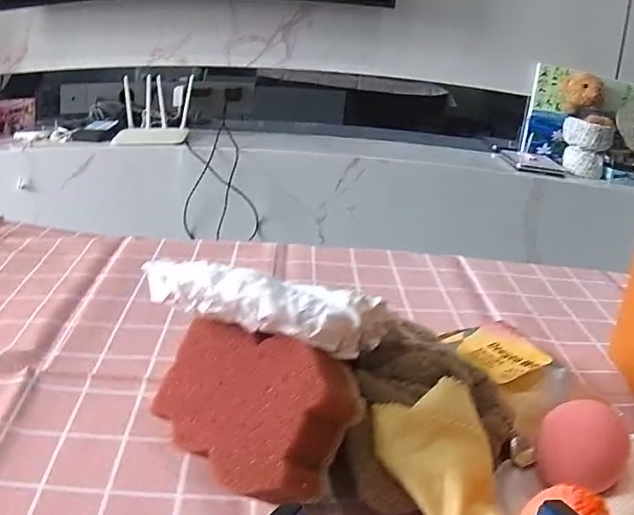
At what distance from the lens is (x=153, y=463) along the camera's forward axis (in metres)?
0.318

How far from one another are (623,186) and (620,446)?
148.7 cm

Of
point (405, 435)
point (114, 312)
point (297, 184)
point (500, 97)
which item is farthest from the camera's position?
point (500, 97)

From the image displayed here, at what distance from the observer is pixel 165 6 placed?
1.653m

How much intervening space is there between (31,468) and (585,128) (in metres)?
1.621

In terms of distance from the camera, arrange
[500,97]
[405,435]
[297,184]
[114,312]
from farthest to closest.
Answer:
[500,97], [297,184], [114,312], [405,435]

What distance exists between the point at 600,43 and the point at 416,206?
0.752 m

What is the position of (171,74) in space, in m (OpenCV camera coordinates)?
(-0.413, -0.514, 1.708)

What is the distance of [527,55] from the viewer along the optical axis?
1.675m

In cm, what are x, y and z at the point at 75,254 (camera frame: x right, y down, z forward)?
(-23.3, -0.9, 58.5)

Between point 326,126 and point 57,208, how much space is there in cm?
75.7

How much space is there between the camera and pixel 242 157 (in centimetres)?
154.5

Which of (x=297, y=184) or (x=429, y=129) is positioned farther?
(x=429, y=129)

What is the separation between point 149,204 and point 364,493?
4.603 feet

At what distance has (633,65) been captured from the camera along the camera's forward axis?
1.663m

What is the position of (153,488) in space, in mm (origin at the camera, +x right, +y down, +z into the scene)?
(-85, 112, 298)

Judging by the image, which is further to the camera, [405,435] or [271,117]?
[271,117]

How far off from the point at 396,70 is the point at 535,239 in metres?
0.597

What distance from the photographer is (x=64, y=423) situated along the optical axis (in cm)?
34.5

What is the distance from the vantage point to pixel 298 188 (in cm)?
157.2

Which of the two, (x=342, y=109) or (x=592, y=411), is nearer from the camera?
(x=592, y=411)

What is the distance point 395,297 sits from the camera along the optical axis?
0.533m

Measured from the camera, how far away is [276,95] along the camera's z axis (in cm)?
174.0
